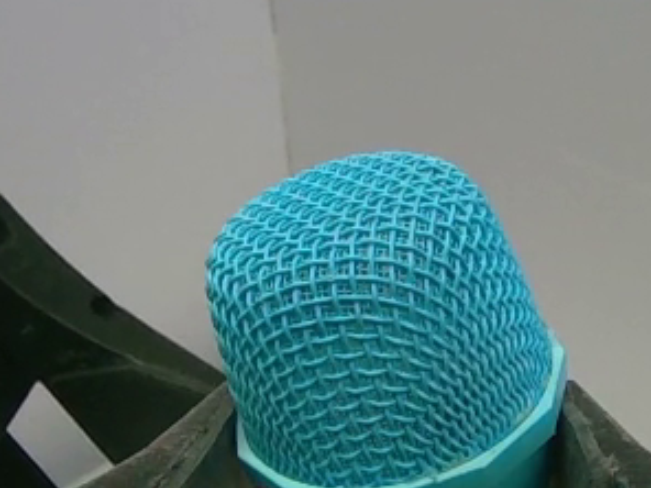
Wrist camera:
Quick one: the surface at (x=31, y=126) nearer the lens than the surface at (x=383, y=201)? Answer yes or no.
no

How far off is the surface at (x=185, y=93) from the surface at (x=570, y=64)? Reply in plain English.
The straight-line distance between the surface at (x=570, y=64) and the surface at (x=185, y=93) is 26.7 cm.

Please report the distance between the lens and the surface at (x=469, y=16). Reply in plain English.
Along the camera's viewing axis, the surface at (x=469, y=16) is 47.8 cm out.

So how far away from us is the surface at (x=341, y=315) in this picture? Reply in plain English.
The image puts the surface at (x=341, y=315) at a depth of 10.1 cm.

How far from the surface at (x=341, y=315) is the surface at (x=383, y=201)? Reply in plain English.
Straight-line distance, the surface at (x=383, y=201) to the surface at (x=341, y=315): 1.6 cm.

closer to camera: the surface at (x=185, y=93) or the surface at (x=570, y=64)? Reply in plain English.
When the surface at (x=185, y=93) and the surface at (x=570, y=64) are compared by distance to the camera, the closer is the surface at (x=570, y=64).

Depth of the surface at (x=623, y=282) from the viewer? Reply in plain English.
The camera is separated from the surface at (x=623, y=282) by 46.9 cm.

Compute the norm of the vector from the surface at (x=469, y=16) to the surface at (x=623, y=282). Reply in plain English.
From the surface at (x=469, y=16) to the surface at (x=623, y=282) it is 17.1 cm.

